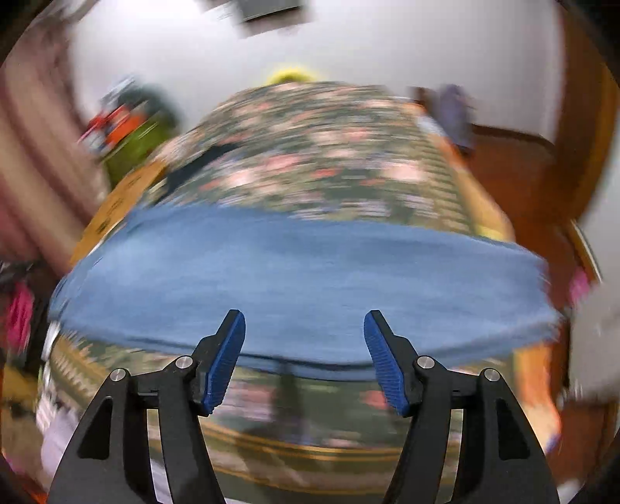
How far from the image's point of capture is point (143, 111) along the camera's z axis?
1178 mm

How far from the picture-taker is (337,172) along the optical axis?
14.84 inches

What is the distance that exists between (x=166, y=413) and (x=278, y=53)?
1.666m

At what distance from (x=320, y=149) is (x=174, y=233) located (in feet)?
1.012

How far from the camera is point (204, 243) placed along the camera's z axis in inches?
9.96

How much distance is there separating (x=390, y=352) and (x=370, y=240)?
174 mm

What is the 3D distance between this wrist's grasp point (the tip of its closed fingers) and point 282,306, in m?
0.068

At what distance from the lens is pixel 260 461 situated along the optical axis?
4.57 inches

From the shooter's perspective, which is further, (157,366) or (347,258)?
(347,258)

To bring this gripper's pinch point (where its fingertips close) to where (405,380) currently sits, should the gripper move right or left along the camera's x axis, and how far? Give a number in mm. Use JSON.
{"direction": "right", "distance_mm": 31}

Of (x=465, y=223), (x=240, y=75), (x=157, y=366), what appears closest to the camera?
(x=157, y=366)

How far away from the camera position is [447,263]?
0.218 metres

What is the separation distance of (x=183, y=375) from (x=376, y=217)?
0.921ft

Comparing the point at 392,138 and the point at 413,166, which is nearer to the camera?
the point at 413,166

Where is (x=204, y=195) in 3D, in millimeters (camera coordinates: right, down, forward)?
(-162, -101, 358)

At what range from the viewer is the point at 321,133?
1.510 ft

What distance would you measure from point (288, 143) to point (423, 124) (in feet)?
1.022

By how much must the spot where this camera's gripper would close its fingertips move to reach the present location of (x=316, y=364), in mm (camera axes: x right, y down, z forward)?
(9, 43, 37)

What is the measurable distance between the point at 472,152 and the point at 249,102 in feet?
4.561

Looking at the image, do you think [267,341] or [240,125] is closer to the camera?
[267,341]

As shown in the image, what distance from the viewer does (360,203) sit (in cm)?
31.8

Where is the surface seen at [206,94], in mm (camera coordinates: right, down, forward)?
(-682, -1149, 1296)

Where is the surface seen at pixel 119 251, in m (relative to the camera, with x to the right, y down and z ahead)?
(-0.272, -0.010, 0.278)

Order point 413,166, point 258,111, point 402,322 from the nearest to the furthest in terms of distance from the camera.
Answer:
point 402,322, point 413,166, point 258,111

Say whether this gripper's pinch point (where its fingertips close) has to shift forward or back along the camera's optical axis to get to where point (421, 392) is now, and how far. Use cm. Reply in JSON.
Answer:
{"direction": "back", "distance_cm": 7.1}

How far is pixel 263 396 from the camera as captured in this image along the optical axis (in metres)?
0.147

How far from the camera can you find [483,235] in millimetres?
247
